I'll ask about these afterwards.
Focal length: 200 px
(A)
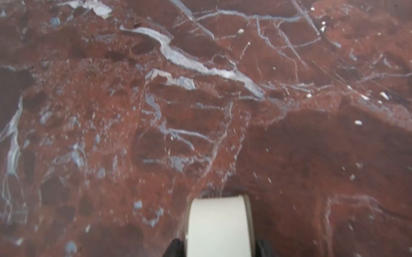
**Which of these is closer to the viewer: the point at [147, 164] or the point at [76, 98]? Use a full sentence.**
Between the point at [147, 164] and the point at [76, 98], the lens is nearest to the point at [147, 164].

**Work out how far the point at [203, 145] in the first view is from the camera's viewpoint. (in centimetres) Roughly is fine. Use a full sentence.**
The point at [203, 145] in the first view appears at a camera distance of 12cm.

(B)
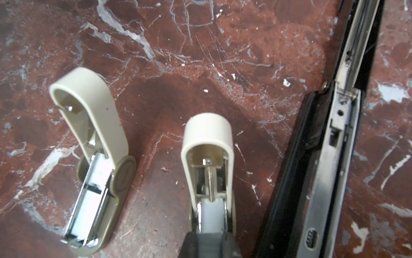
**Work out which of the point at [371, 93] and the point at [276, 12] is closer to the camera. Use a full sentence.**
Looking at the point at [371, 93] and the point at [276, 12], the camera sits closer to the point at [371, 93].

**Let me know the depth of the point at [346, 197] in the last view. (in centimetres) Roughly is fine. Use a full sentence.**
The depth at the point at [346, 197] in the last view is 13cm.

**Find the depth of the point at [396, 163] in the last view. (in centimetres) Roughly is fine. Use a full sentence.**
The point at [396, 163] in the last view is at a depth of 14cm.

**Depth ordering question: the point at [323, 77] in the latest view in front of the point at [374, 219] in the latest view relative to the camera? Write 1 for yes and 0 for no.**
0

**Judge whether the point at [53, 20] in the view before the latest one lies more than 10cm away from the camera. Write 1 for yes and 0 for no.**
1

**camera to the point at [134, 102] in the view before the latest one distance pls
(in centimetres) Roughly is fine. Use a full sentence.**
Measured from the camera, the point at [134, 102] in the view before the latest one is 14cm away.

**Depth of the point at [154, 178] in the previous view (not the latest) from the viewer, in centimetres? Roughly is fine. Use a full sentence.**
Measured from the camera, the point at [154, 178] in the previous view (not the latest) is 12cm away.

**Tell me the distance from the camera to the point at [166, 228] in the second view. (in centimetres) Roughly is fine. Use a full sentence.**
Measured from the camera, the point at [166, 228] in the second view is 14cm away.

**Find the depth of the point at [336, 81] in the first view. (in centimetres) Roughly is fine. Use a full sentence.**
The point at [336, 81] in the first view appears at a camera distance of 13cm.

